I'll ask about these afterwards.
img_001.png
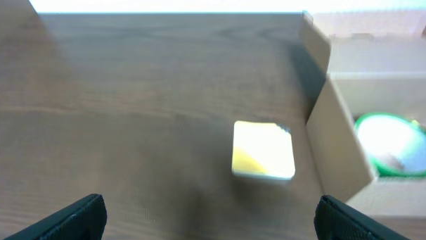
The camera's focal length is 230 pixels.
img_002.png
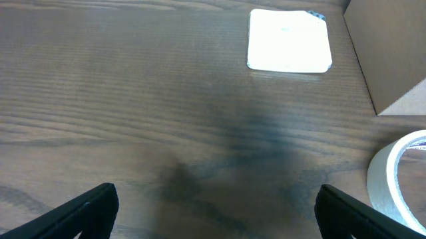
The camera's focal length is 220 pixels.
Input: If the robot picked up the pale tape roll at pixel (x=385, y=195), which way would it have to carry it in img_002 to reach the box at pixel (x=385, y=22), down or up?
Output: up
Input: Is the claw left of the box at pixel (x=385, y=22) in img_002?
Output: yes
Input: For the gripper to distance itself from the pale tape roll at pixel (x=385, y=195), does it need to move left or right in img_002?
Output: left
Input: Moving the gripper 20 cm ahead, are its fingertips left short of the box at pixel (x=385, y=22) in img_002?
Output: no
